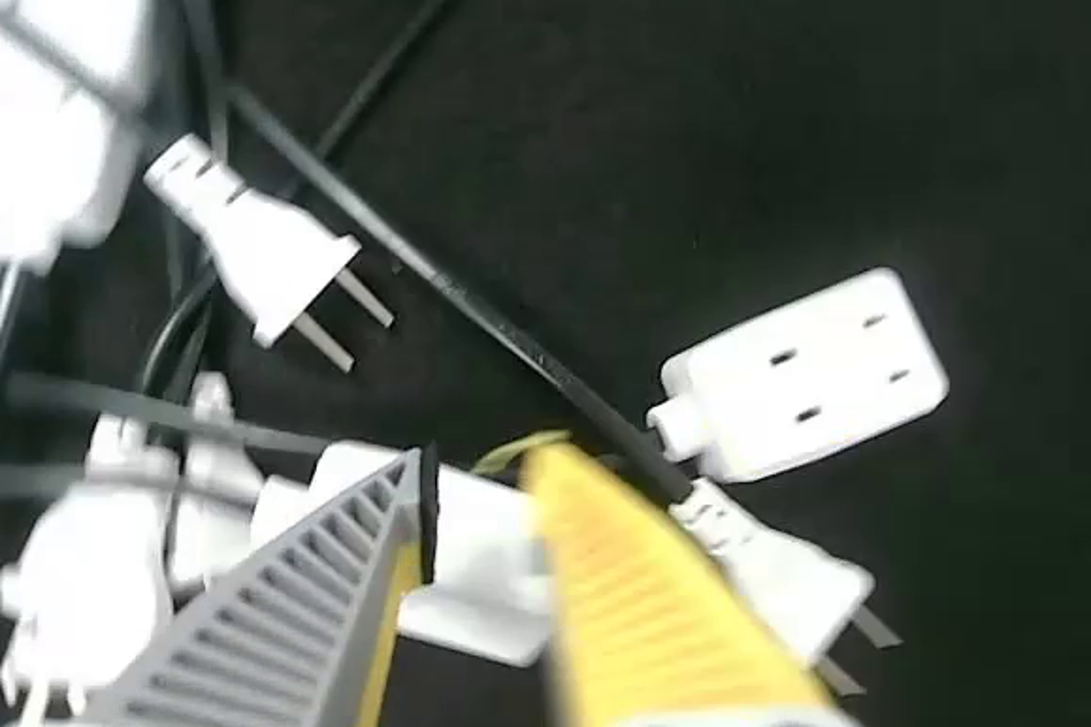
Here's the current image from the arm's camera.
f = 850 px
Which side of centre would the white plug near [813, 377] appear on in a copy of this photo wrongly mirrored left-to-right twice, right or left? right
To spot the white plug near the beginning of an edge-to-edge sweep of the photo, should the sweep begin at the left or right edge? right
